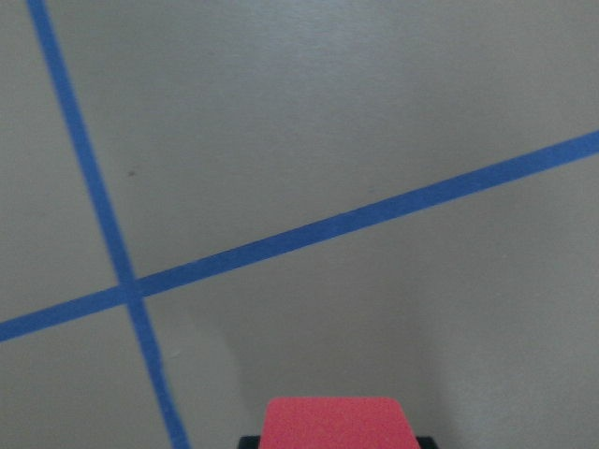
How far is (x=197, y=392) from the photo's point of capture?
219 millimetres

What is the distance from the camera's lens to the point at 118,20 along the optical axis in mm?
220

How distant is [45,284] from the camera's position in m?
0.226

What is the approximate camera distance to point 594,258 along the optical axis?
0.659ft

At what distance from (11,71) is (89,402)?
0.179 meters

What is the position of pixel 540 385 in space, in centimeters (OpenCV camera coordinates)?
(11.4, 7.7, 20.3)

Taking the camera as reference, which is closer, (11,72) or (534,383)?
(534,383)

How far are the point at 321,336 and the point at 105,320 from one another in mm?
112

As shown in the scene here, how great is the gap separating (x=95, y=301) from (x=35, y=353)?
44 mm

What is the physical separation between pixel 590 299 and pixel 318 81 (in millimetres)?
165

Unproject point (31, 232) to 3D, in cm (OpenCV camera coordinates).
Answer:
(-14.1, 0.5, 22.6)

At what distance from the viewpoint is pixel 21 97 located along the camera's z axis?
0.225 m

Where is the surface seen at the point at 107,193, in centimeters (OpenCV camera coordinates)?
(-9.9, -1.5, 22.2)

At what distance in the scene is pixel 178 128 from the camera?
0.716 ft

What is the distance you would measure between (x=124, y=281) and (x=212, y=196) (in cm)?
6.4

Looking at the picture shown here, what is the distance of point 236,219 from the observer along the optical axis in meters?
0.216

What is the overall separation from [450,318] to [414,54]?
0.128 metres

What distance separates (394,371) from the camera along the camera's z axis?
0.209m

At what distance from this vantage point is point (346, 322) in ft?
0.694
